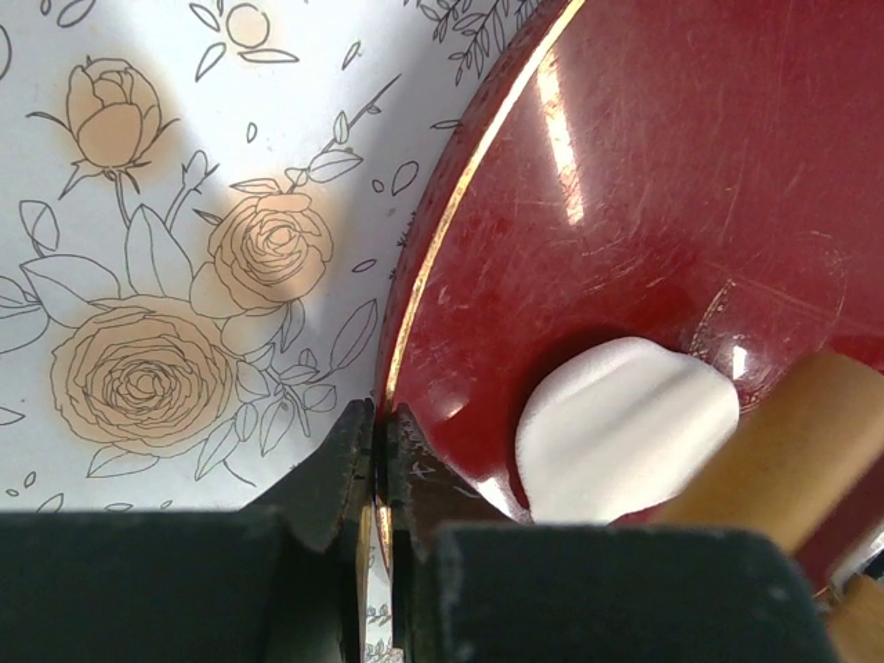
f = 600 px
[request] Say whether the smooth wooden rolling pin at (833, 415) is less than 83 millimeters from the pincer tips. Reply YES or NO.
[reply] NO
